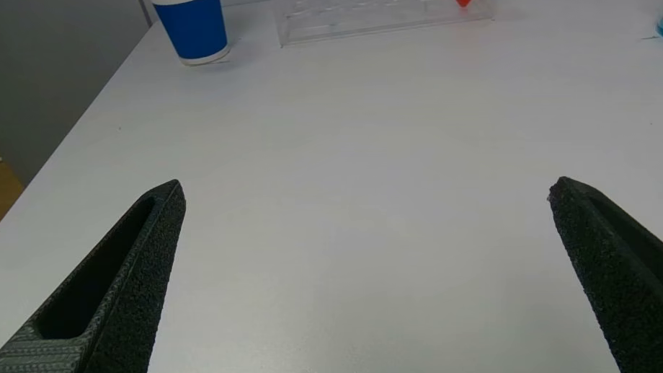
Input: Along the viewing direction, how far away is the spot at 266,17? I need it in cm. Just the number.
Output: 63.5
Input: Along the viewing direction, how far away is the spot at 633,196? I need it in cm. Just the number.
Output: 28.9
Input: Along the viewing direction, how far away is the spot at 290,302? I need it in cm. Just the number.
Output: 26.7
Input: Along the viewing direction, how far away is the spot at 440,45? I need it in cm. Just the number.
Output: 49.3
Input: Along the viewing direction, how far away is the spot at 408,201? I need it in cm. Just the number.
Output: 31.6
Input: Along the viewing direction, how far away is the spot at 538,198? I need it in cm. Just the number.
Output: 30.1
